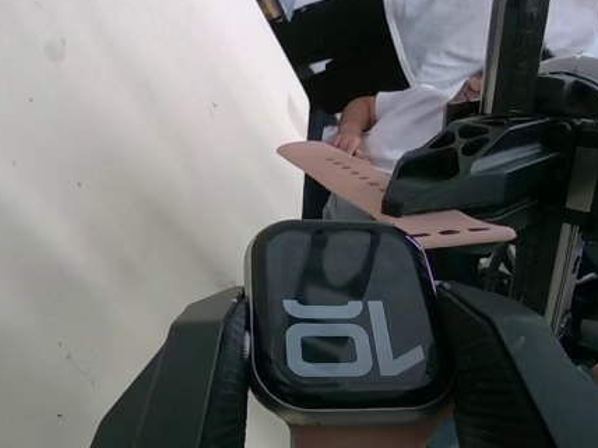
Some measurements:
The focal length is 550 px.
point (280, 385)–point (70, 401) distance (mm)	107
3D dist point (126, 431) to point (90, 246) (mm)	155
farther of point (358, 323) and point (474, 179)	point (474, 179)
